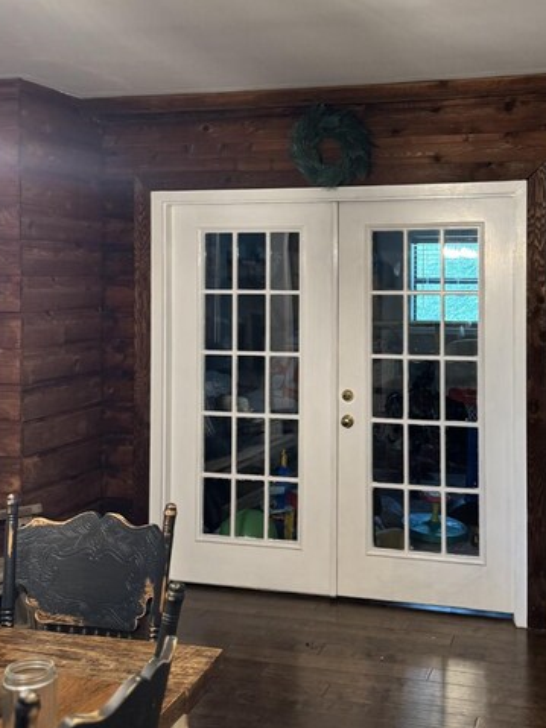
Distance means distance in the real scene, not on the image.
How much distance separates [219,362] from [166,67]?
5.20 feet

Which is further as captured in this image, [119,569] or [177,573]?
[177,573]

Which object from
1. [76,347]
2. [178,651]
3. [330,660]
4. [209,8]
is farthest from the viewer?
[76,347]

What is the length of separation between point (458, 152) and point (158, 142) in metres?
1.60

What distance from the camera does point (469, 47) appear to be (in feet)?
11.3

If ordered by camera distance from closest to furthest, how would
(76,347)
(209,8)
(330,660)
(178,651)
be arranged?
1. (178,651)
2. (209,8)
3. (330,660)
4. (76,347)

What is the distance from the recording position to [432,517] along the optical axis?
4401mm

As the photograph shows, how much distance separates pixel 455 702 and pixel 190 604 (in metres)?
1.56

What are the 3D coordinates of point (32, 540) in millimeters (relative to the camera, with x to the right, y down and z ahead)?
(-656, 479, 2545)

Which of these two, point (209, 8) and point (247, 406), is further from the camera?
point (247, 406)

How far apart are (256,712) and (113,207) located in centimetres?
264

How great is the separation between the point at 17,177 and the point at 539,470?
2.77 meters

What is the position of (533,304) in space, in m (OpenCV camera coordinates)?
(1.21, -0.28, 4.04)

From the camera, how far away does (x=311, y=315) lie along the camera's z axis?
4502 mm

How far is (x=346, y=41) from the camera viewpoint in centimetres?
340

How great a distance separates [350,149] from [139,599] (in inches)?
98.5

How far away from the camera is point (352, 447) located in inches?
177

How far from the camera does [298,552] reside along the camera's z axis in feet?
15.2

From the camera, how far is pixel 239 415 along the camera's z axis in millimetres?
4721

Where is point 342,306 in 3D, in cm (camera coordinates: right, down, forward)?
(35, -29, 443)

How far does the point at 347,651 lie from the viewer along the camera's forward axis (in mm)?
3961

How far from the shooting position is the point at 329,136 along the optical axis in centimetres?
421

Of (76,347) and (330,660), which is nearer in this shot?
(330,660)
